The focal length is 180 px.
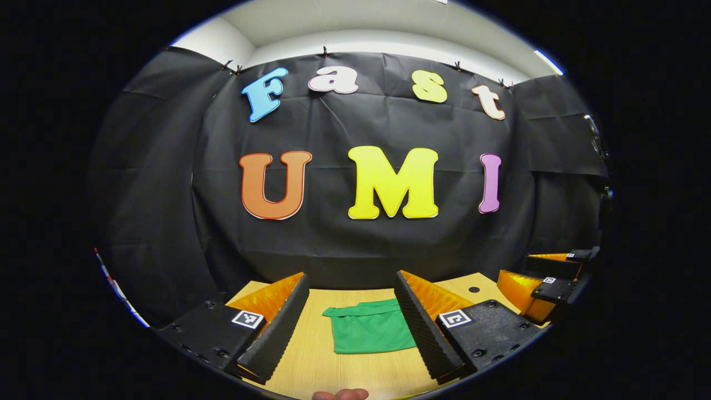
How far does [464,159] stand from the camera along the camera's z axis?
0.572m

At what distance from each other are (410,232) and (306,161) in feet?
1.506

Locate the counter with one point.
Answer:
(316,361)

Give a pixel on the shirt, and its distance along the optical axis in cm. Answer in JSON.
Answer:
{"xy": [371, 332], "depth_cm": 37.6}

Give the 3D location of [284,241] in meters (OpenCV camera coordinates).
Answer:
(-0.254, 0.152, 0.598)

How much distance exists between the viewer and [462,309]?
0.060m

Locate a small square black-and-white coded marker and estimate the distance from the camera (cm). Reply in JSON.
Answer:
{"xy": [247, 319], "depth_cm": 5.5}

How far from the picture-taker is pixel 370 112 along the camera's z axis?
22.63 inches

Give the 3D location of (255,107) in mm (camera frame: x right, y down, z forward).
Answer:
(-417, -465, 558)

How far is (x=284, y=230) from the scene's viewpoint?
0.596m

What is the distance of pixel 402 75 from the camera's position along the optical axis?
55.5cm

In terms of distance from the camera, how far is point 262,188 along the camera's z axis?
1.932ft

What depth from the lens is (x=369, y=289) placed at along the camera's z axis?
2.015 feet

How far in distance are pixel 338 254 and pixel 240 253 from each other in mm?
413

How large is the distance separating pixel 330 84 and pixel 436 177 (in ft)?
1.917

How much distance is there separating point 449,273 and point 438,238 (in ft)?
0.670

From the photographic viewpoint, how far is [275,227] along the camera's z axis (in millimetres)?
596
